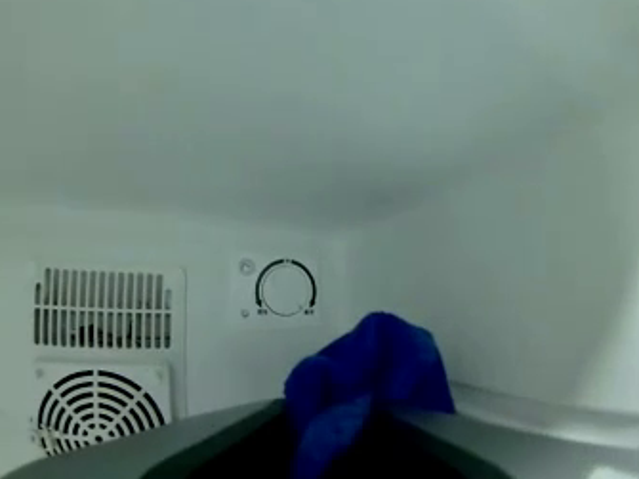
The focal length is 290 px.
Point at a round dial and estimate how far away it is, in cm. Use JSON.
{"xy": [287, 292], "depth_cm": 20.2}
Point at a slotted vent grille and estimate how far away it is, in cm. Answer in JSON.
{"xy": [82, 308], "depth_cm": 14.7}
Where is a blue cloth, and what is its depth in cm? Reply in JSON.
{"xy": [384, 367], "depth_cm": 10.6}
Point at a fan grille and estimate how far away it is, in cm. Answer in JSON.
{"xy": [86, 407], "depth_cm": 13.1}
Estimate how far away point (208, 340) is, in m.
0.176
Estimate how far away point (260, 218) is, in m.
0.186
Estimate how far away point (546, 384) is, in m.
0.091
